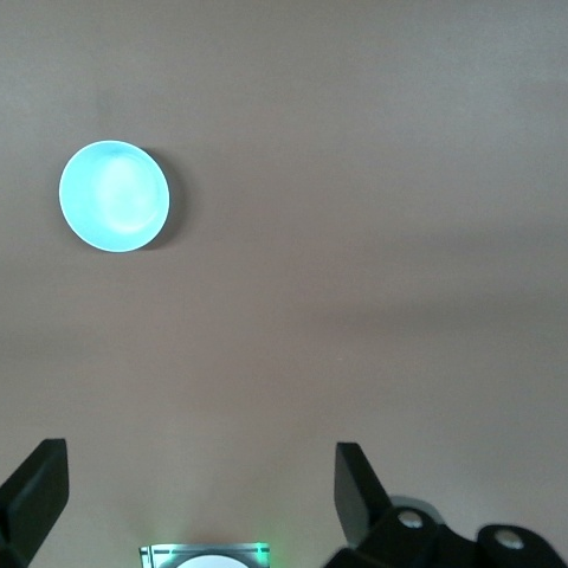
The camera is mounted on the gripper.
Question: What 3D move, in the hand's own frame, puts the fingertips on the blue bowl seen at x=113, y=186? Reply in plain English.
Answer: The move is 5.1 inches to the left, 5.2 inches up and 15.2 inches forward.

